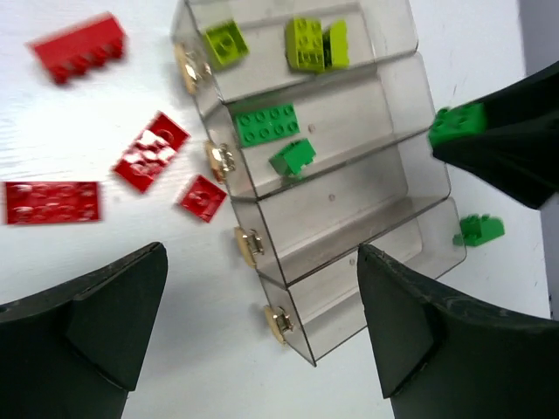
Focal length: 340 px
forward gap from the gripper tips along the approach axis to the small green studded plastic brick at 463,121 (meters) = 0.131
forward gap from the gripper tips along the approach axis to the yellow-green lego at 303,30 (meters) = 0.268
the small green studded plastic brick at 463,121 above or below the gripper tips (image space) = above
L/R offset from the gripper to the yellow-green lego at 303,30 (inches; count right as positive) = +1.3
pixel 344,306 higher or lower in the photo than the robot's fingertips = lower
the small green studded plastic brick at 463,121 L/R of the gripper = right
